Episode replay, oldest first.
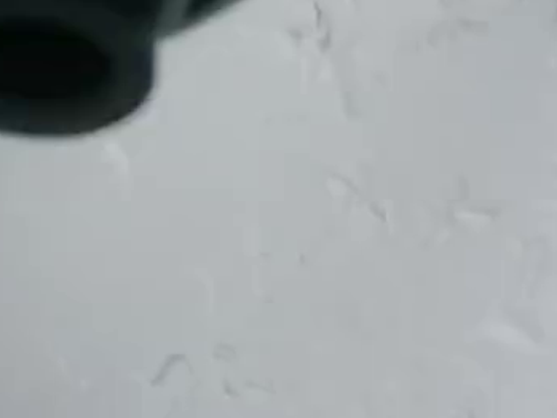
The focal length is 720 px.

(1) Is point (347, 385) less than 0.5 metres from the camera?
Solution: Yes.
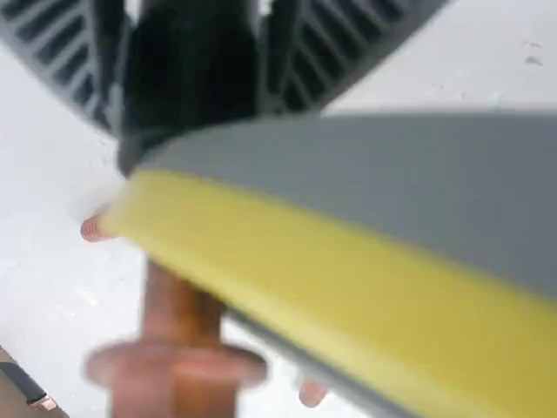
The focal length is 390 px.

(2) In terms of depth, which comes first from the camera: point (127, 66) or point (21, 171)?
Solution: Point (127, 66).
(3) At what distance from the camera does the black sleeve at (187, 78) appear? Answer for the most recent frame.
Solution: 0.08 metres.
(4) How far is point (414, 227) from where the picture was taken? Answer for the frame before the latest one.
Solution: 0.24 metres.
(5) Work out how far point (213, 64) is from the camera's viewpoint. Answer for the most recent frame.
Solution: 0.08 metres.
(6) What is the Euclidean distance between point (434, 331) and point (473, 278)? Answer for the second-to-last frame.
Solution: 0.02 metres.
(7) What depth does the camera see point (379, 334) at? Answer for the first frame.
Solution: 0.24 metres.
